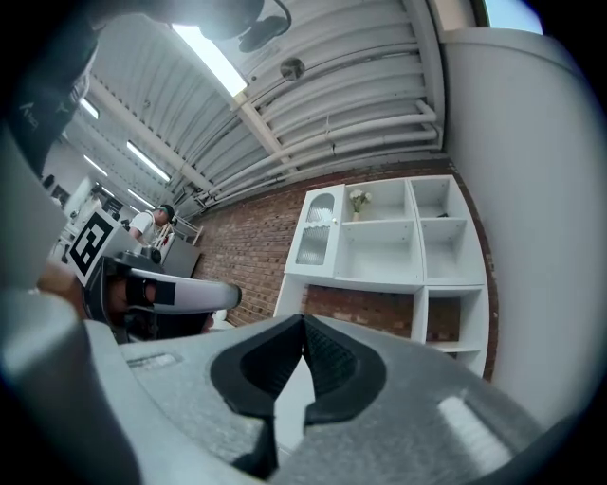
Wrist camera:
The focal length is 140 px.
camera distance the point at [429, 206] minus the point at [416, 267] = 25.6 centimeters
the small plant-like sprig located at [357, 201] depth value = 91.4 centimeters
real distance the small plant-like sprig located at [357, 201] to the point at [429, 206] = 56.4 centimeters
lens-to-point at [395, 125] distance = 95.1 centimeters
